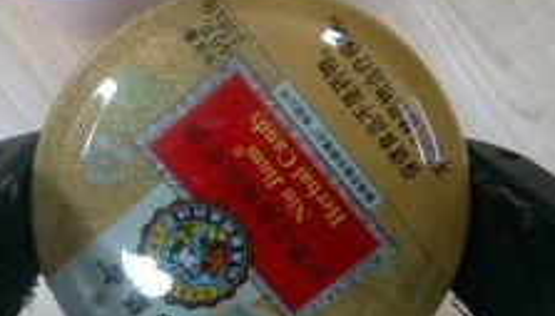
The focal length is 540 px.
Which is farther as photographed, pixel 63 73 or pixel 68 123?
pixel 63 73

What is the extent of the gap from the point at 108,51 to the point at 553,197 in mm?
66

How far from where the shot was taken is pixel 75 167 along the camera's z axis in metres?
0.078

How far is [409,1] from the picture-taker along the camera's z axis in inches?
10.86

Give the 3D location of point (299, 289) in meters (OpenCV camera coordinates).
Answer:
(0.003, 0.020, 0.085)

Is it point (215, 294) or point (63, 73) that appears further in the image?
point (63, 73)

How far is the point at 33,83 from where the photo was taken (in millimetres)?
229

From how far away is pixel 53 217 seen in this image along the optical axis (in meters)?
0.080

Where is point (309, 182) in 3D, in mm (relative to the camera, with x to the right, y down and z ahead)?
(4, 4, 83)

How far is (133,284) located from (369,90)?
46 millimetres

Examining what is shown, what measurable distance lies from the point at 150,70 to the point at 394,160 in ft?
0.127

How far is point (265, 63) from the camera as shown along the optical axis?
8.0 centimetres

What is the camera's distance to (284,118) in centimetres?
8.1

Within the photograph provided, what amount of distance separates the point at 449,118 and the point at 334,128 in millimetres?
18

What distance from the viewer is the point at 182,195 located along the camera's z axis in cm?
8.0

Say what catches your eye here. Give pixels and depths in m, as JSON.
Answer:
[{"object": "round gold candy tin", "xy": [252, 197], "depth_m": 0.082}]

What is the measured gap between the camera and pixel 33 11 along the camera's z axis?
0.225 metres

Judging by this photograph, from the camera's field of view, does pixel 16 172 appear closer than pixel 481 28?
Yes
